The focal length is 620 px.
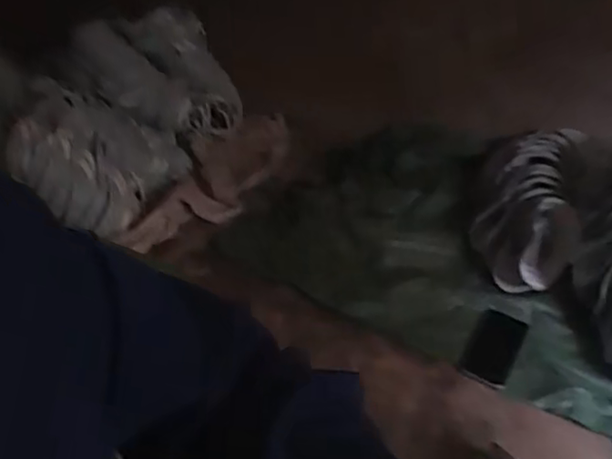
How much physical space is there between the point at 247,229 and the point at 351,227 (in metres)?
0.224

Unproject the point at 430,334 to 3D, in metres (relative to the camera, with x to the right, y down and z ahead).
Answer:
(0.226, 0.191, 1.124)

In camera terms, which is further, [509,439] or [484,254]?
[484,254]

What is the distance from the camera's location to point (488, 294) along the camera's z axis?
1.191 m

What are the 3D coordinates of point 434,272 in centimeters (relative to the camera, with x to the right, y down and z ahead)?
(25.3, 8.5, 121.4)

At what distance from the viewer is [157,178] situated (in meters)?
1.369

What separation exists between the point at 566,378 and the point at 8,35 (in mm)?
1477

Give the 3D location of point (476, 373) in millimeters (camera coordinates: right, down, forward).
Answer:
(296, 250, 1071)

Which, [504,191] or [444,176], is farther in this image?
[444,176]

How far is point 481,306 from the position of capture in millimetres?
1171

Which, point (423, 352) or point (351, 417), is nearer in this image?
point (351, 417)

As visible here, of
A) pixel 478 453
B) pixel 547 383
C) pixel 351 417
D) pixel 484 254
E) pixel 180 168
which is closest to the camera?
pixel 351 417

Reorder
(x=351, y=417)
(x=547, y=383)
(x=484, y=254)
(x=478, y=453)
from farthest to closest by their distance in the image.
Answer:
(x=484, y=254)
(x=547, y=383)
(x=478, y=453)
(x=351, y=417)

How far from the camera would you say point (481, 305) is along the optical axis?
3.849 feet

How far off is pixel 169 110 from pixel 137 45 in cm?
18.9

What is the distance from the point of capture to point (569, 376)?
1.044m

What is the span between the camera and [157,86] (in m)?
1.598

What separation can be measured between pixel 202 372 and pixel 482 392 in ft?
2.658

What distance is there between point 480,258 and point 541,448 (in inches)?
15.90

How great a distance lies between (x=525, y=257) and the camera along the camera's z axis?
117.0 centimetres

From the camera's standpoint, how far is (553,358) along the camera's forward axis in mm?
1097

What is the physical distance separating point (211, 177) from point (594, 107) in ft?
2.976

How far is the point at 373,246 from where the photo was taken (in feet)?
4.229
